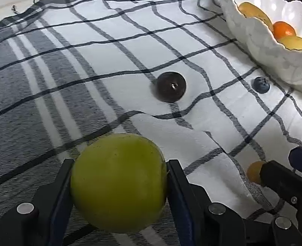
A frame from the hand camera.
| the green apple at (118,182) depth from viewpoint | 8.8 cm |
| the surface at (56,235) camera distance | 7.0 cm |
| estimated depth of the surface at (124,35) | 27.4 cm |
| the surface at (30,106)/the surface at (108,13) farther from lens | the surface at (108,13) |
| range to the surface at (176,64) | 25.3 cm |
